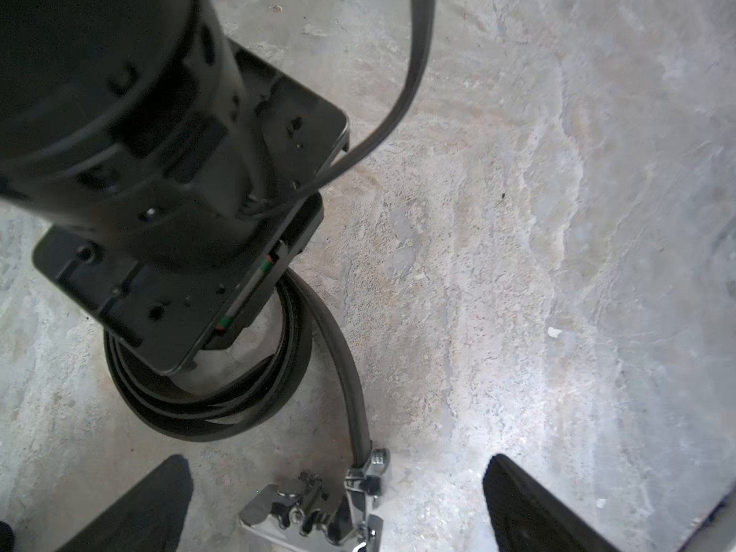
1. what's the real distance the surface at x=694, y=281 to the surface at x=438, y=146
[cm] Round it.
16
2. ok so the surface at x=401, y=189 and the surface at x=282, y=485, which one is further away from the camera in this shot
surface at x=401, y=189
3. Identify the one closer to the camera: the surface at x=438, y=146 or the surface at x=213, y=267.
surface at x=213, y=267
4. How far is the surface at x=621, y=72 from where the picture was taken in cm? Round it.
22
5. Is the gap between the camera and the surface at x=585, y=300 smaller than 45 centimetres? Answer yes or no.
Yes
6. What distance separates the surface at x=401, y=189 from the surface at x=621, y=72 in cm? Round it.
16
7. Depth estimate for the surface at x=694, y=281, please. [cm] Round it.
19
